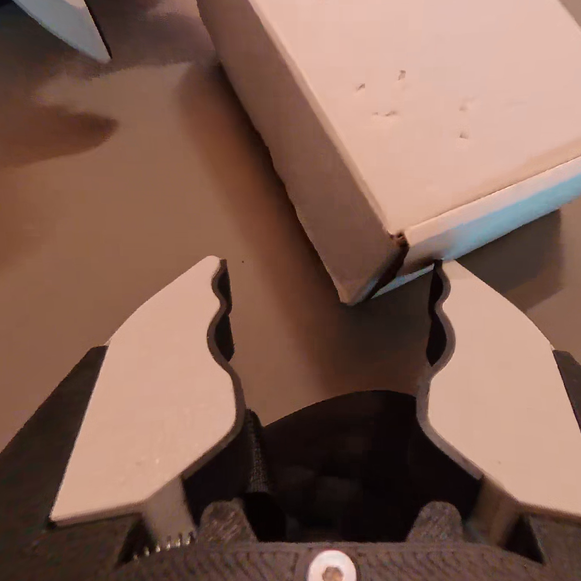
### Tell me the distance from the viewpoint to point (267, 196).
~18.3cm.

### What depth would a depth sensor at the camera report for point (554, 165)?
~11.4cm.

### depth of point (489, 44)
~12.7cm.

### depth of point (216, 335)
~9.7cm.

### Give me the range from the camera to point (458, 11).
~13.1cm.

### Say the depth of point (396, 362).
~16.3cm.

